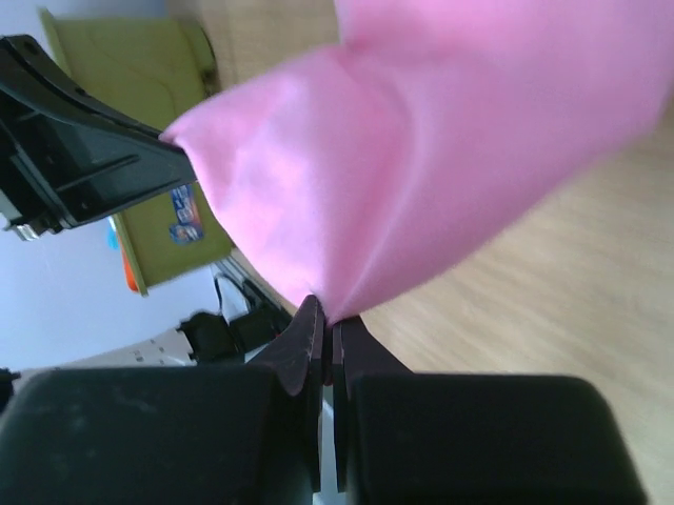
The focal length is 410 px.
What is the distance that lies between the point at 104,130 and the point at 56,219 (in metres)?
0.061

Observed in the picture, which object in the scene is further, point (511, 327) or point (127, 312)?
point (127, 312)

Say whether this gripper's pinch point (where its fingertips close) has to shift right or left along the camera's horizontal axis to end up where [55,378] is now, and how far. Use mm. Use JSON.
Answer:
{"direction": "left", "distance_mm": 21}

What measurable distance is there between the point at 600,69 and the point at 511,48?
4.1 centimetres

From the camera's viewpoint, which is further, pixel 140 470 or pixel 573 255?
pixel 573 255

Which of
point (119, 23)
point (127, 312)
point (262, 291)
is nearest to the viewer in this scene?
point (119, 23)

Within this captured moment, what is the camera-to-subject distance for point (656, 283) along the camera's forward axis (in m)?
0.190

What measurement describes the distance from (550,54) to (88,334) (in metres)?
0.905

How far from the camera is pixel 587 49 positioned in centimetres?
17.2

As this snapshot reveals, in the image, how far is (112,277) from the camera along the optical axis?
80.2cm

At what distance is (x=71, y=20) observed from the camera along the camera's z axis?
0.441m

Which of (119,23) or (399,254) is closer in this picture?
(399,254)

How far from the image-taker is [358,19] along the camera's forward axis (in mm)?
259

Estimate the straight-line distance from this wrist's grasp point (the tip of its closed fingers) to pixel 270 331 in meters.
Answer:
0.510

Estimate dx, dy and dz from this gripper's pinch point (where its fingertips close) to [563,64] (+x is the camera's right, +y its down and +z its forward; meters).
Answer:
(0.102, -0.101, 0.030)

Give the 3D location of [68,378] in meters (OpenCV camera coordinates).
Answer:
(-0.023, 0.011, 0.034)

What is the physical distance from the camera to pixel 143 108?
0.488 m

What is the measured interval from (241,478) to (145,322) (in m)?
0.953

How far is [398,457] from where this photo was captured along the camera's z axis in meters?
0.030

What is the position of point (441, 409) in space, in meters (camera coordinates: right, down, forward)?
(0.008, 0.013, 0.033)

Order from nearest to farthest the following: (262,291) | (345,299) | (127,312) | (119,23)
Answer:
(345,299)
(119,23)
(262,291)
(127,312)

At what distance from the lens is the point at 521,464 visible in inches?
1.18

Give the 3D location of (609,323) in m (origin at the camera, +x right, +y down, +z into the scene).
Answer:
(0.143, 0.038, 0.216)

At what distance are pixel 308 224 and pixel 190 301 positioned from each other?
85.2 centimetres

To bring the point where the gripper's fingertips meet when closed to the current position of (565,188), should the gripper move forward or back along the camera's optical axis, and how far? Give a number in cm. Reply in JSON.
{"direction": "forward", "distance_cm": 6.2}

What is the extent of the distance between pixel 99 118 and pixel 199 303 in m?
0.764

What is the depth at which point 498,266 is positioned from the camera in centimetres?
26.4
